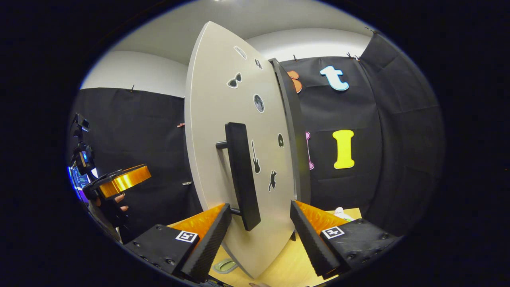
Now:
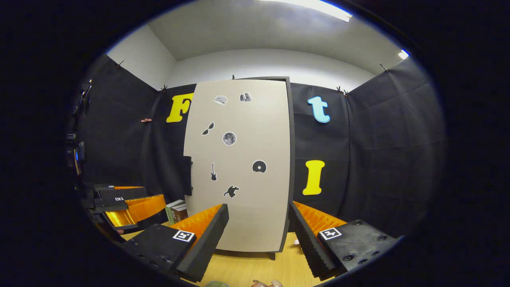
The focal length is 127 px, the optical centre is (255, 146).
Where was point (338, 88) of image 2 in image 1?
[348, 55]
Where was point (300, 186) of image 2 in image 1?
[330, 159]
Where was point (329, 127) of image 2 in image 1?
[351, 94]
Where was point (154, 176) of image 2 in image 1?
hidden
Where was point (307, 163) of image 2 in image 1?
[334, 134]
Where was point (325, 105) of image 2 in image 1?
[340, 73]
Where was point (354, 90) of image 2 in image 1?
[363, 54]
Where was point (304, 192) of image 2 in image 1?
[336, 166]
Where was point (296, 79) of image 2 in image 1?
[304, 54]
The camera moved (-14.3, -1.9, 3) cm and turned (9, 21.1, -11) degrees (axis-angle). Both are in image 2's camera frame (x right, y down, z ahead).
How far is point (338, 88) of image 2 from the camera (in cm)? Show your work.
Same point in image 1: (348, 55)
Lens distortion: too large to triangulate
Depth by eye: about 99.5 cm
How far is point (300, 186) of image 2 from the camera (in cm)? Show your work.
Same point in image 1: (330, 159)
Lens distortion: too large to triangulate
Depth by eye: about 88.0 cm
